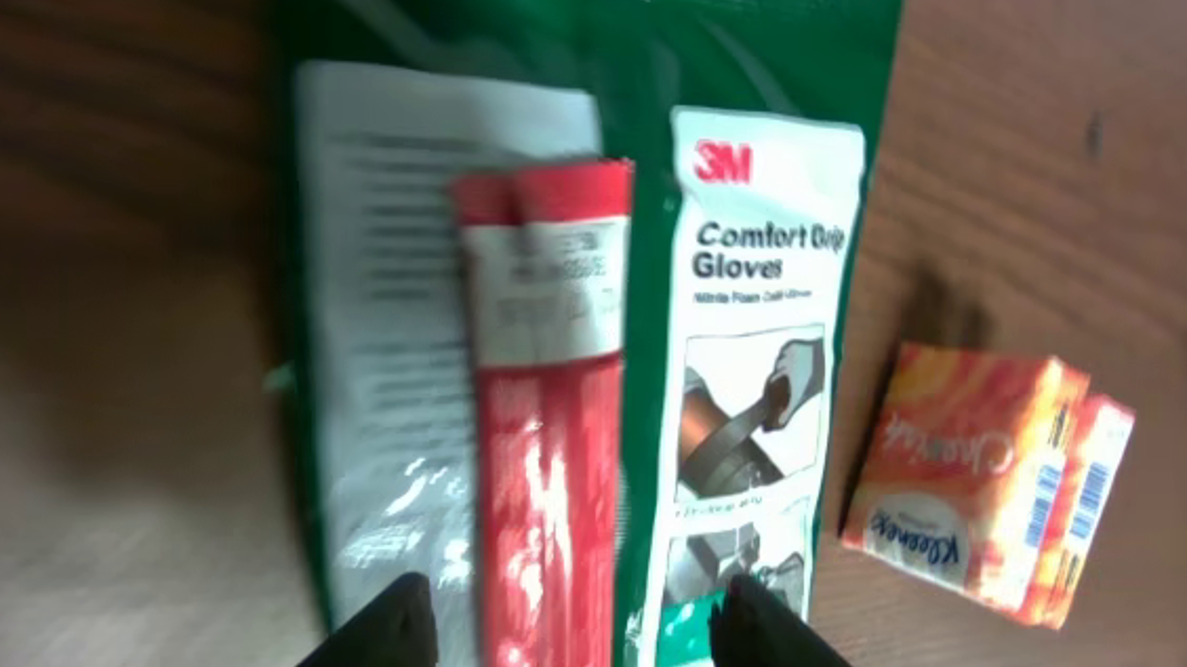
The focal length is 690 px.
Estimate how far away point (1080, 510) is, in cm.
20.6
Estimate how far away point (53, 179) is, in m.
0.12
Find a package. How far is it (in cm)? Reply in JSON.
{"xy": [964, 466], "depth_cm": 20.0}
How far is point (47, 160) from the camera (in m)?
0.12
